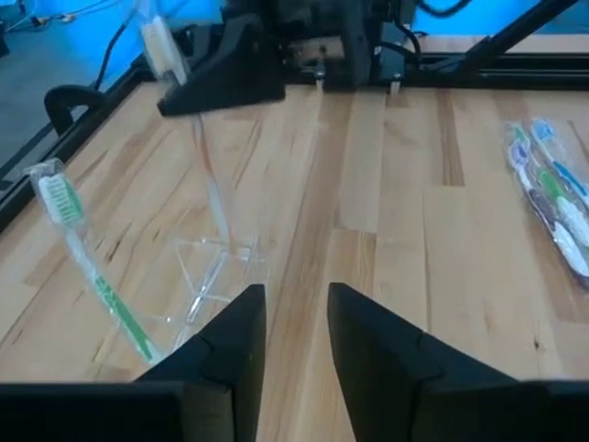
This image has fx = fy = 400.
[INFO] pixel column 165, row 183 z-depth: 461 millimetres
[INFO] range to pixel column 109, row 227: 415 millimetres
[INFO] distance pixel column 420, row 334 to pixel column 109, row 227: 406 millimetres
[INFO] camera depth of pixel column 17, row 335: 325 millimetres
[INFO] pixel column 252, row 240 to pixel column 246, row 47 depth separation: 139 millimetres
